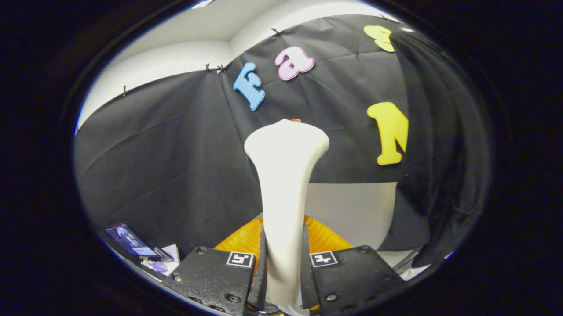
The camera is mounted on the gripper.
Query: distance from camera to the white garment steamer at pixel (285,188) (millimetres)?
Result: 114 mm
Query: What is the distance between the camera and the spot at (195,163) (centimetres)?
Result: 73.1 cm
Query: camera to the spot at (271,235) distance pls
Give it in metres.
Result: 0.098 m
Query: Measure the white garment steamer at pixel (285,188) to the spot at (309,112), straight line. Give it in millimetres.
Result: 631 mm
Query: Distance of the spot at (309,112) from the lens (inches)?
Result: 25.9 in
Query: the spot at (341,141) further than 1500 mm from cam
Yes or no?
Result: no
